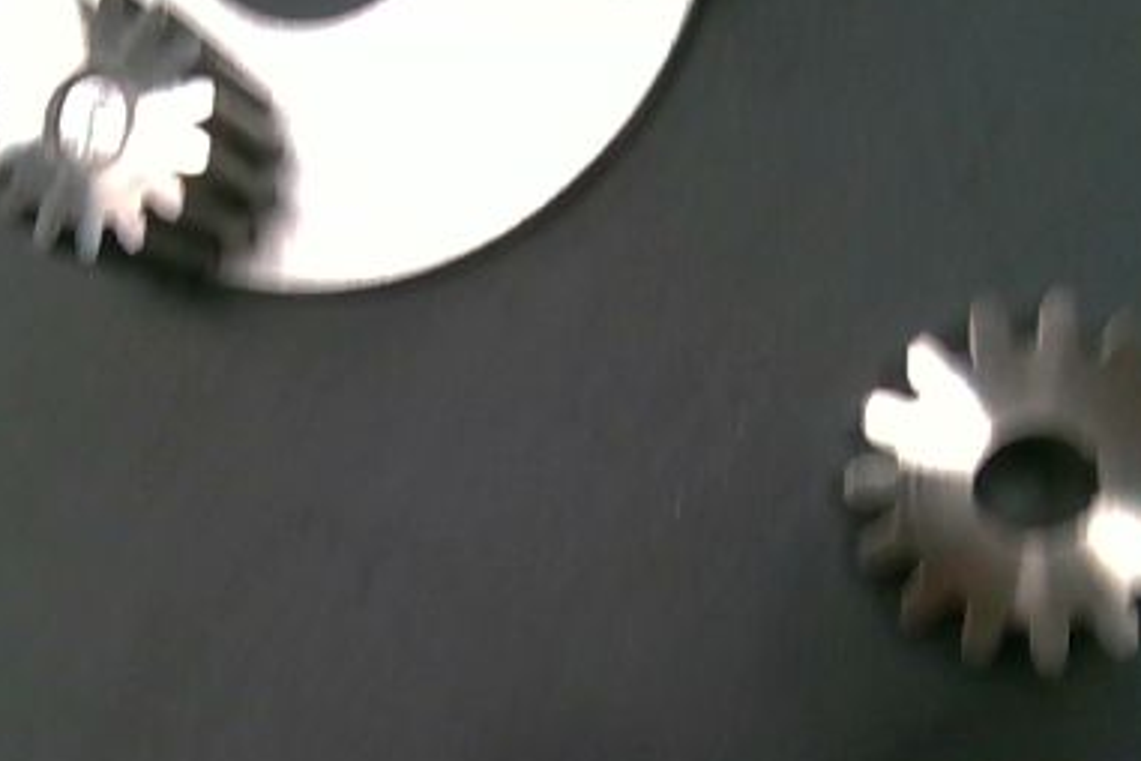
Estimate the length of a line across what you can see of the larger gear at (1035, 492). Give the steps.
True size ≈ 5.4 cm
Opposite edges: (965, 634), (1122, 320)
Size in pixels = sqrt((1122 - 965)^2 + (634 - 320)^2) = 351 px
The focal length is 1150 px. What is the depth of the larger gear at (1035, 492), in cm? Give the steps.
Depth = focal length * true size / size in pixels = 1150 * 5.4 / 351 = 17.7 cm
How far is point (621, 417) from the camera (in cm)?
19.5
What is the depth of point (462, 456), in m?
0.20
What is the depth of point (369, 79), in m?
0.20
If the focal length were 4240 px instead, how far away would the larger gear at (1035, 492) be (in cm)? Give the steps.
Depth = focal length * true size / size in pixels = 4240 * 5.4 / 351 = 65.2 cm
